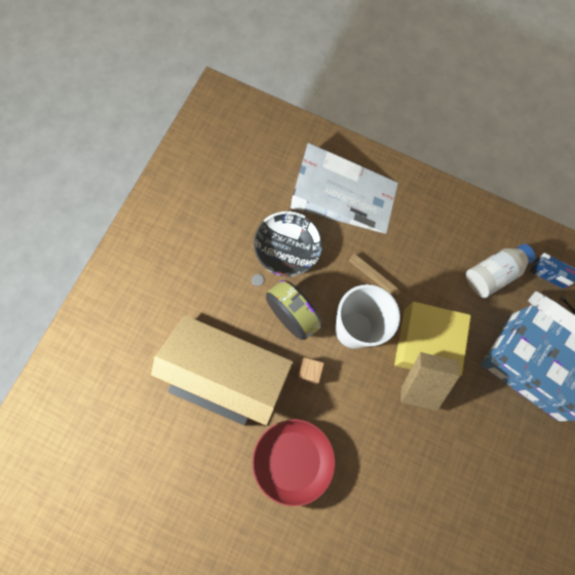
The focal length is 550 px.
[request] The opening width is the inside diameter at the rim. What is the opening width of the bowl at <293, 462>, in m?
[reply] 0.105m
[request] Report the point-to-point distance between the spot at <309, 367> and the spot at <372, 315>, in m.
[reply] 0.118m
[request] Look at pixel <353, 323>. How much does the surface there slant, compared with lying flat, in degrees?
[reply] 0 degrees
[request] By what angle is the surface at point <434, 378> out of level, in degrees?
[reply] 59 degrees
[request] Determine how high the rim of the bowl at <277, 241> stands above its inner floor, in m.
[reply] 0.028m
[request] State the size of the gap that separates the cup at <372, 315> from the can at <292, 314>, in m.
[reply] 0.022m
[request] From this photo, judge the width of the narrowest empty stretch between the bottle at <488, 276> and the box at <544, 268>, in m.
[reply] 0.009m
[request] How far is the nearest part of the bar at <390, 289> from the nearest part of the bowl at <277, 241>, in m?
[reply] 0.049m
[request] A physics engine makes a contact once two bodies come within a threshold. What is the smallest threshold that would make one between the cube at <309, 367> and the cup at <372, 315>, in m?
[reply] 0.042m
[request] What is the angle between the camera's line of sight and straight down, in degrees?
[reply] 15 degrees
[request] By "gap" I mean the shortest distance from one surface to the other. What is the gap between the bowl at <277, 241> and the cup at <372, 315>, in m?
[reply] 0.075m
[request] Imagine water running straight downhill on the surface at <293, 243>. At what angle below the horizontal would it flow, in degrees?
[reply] 0 degrees
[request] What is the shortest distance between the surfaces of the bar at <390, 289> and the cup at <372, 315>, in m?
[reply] 0.048m
